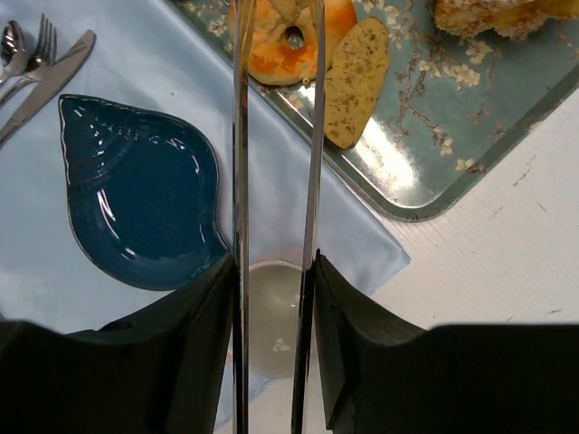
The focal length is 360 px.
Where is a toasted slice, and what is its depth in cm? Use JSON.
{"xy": [355, 79], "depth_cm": 29.2}
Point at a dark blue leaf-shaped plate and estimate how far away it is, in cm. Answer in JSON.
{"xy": [141, 166], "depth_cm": 33.2}
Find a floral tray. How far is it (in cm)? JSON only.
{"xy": [461, 99], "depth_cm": 31.4}
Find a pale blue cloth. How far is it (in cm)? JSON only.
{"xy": [149, 62], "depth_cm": 34.4}
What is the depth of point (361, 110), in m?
0.30
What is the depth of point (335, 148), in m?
0.33
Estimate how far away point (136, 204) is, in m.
0.34
